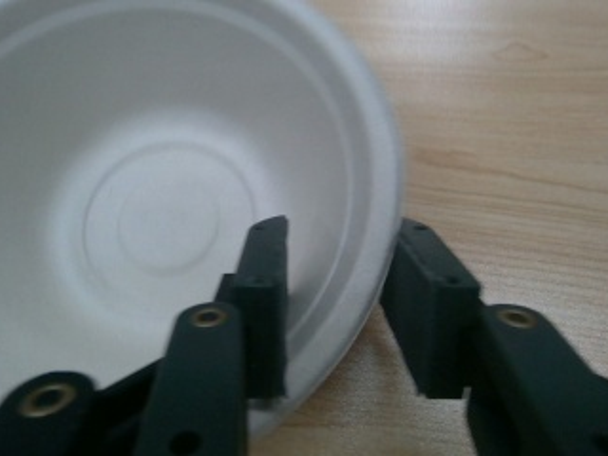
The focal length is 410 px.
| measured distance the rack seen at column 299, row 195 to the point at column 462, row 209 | rack not found |
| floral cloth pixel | not in frame |
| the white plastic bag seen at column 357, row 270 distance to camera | no white plastic bag in this image |
